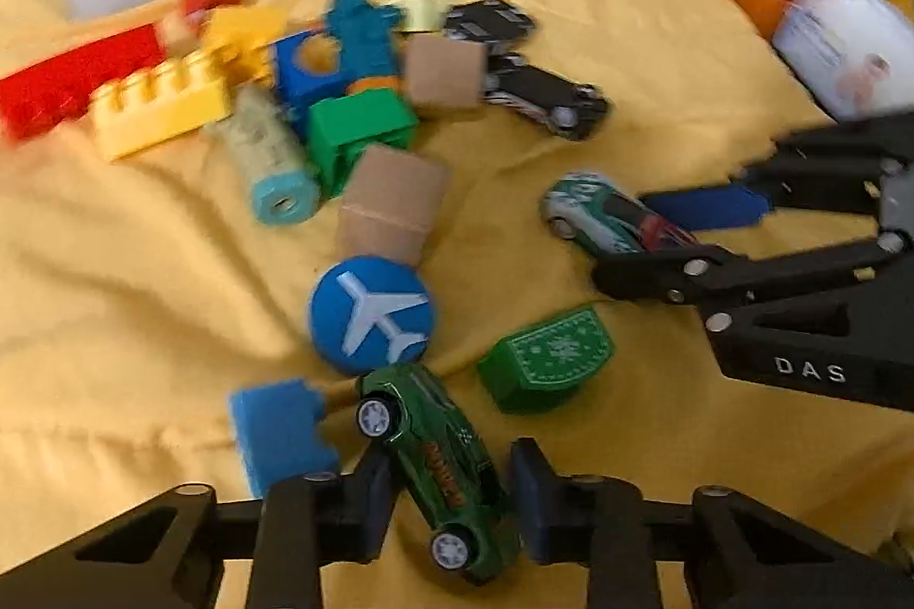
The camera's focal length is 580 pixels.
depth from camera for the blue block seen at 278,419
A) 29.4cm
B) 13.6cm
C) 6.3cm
B
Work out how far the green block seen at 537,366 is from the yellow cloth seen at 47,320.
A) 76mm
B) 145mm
B
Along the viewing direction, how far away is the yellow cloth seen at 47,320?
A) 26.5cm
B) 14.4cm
B
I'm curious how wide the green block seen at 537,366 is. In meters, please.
0.023m
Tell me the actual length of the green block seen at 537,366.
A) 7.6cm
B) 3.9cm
B
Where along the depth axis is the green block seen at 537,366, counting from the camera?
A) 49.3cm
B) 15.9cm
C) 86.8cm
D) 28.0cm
B
